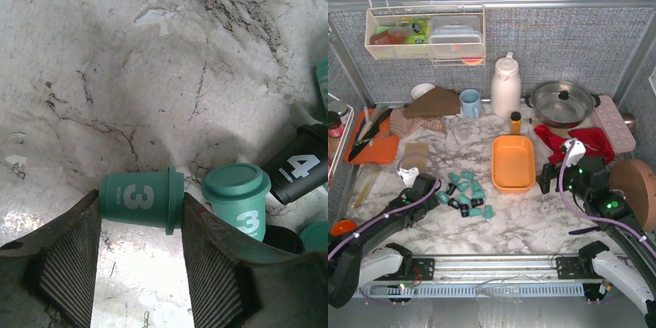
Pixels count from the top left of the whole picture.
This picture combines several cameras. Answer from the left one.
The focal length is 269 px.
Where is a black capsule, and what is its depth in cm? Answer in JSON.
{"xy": [305, 164], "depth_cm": 14.1}
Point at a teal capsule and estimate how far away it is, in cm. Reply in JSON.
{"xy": [135, 199], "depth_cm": 13.1}
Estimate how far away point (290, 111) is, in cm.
16.3
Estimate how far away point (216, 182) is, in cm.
14.2
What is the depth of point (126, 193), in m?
0.13
